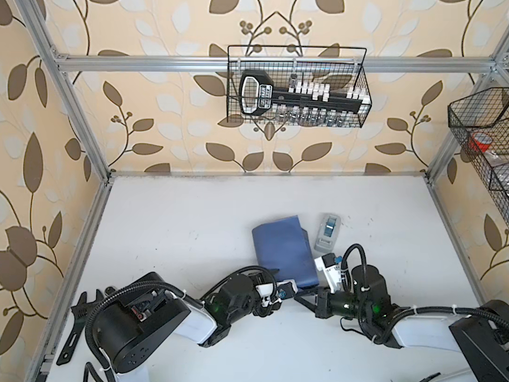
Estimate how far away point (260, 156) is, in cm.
120.5
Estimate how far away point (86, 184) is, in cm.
115.7
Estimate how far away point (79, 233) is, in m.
1.129
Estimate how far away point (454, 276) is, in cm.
98.3
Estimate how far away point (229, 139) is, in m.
1.141
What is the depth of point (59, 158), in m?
0.999
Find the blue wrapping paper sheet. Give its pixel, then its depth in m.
(284, 246), 0.953 m
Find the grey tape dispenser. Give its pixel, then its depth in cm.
(329, 229), 102.0 cm
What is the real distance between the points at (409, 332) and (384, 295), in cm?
10.1
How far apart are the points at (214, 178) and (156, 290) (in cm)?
73.4
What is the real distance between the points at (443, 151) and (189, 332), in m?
1.030
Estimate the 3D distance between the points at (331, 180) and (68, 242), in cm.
88.4
